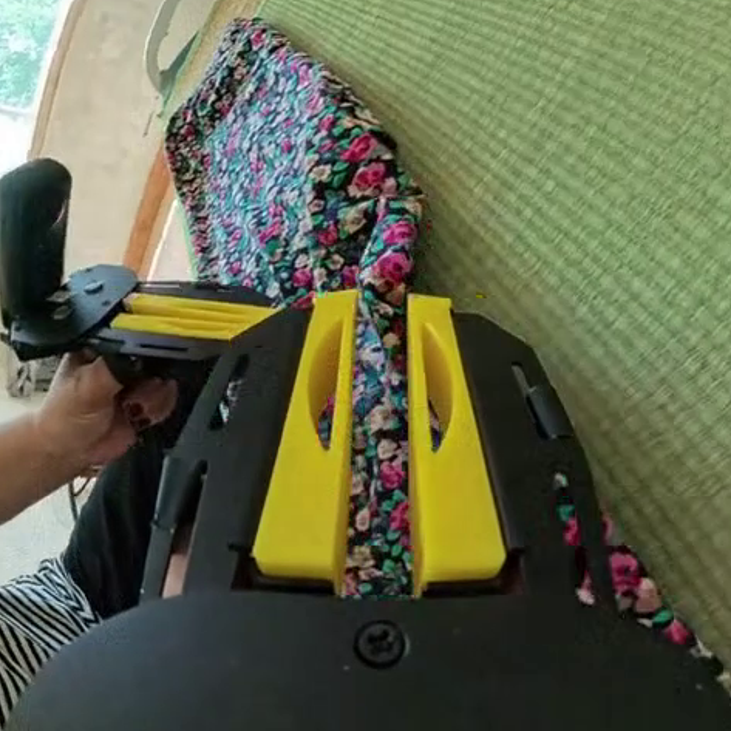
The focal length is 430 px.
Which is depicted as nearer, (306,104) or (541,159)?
(541,159)

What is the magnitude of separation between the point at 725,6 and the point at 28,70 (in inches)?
102.85

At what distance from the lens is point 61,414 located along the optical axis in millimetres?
222

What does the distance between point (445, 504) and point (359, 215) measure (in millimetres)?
136

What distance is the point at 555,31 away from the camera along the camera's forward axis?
0.422 feet

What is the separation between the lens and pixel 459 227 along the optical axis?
0.16 metres

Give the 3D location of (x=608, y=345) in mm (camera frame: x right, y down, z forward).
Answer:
(73, -5, 119)

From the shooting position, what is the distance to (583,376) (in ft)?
0.41

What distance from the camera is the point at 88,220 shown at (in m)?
2.22

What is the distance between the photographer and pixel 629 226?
114 mm

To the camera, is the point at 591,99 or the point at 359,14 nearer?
the point at 591,99

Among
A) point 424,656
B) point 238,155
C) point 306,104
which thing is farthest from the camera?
point 238,155

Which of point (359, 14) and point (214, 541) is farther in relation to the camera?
point (359, 14)

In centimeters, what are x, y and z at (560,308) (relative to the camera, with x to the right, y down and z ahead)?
(6.3, -1.8, 13.2)

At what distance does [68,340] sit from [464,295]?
18.1 centimetres

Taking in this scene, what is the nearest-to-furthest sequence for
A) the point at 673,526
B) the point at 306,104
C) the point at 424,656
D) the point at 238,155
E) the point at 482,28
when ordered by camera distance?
the point at 424,656 < the point at 673,526 < the point at 482,28 < the point at 306,104 < the point at 238,155

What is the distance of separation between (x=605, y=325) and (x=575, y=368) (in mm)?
16

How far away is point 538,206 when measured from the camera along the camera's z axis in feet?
0.45

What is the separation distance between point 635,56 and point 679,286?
83 millimetres

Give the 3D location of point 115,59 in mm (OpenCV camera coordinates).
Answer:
(-1268, -1464, 1621)

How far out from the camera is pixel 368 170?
0.568ft

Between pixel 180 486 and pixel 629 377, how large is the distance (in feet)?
0.39

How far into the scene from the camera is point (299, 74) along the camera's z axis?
23.7 cm
